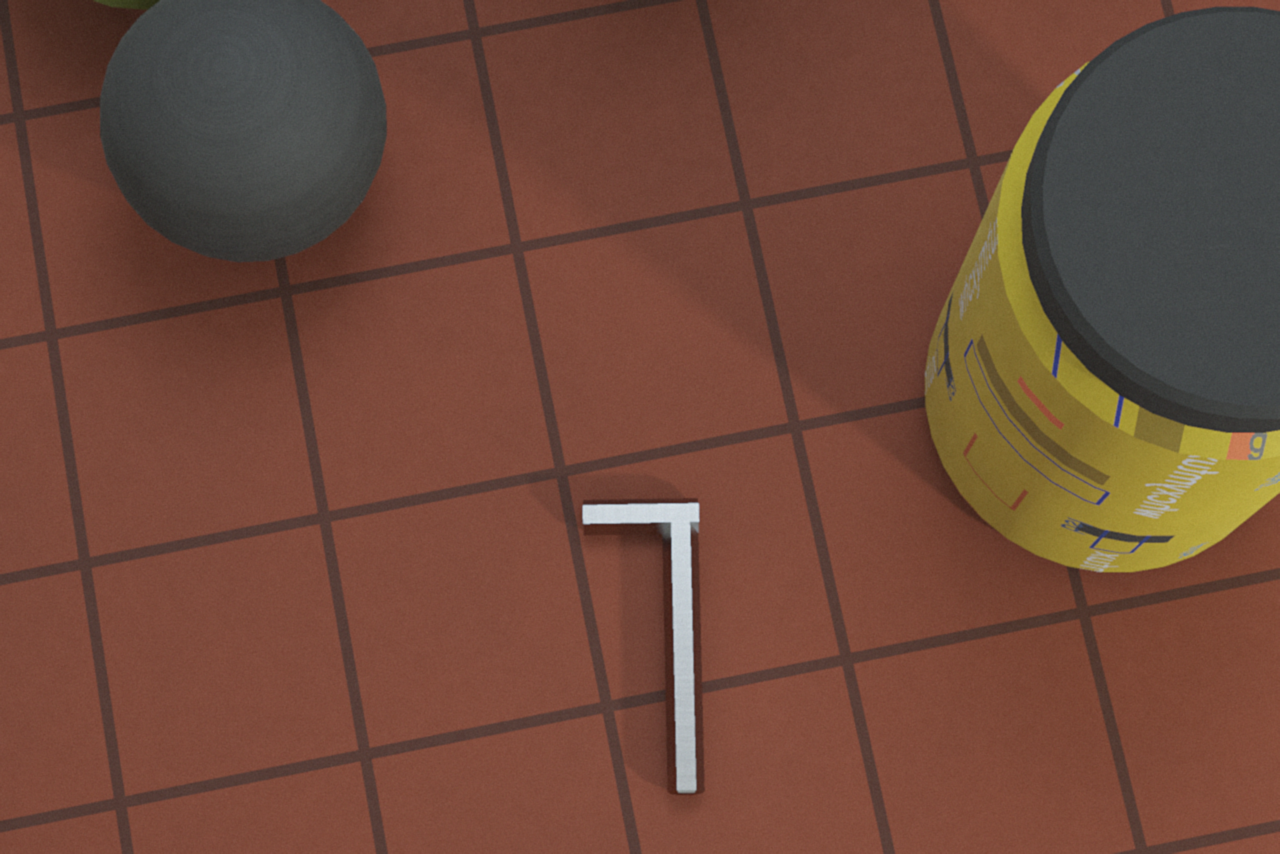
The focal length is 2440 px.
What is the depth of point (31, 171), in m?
0.605
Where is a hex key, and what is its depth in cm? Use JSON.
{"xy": [677, 620], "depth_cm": 57.2}
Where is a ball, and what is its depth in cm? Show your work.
Location: (243, 124)
Edges: (100, 131), (386, 131)
Size in the image = 386 - 100 = 286 px
Physical size ≈ 6.5 cm
Depth = focal length * physical size / size in the image = 2440 * 6.5 / 286 = 55.5 cm
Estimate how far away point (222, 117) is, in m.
0.540
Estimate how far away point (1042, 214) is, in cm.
45.3
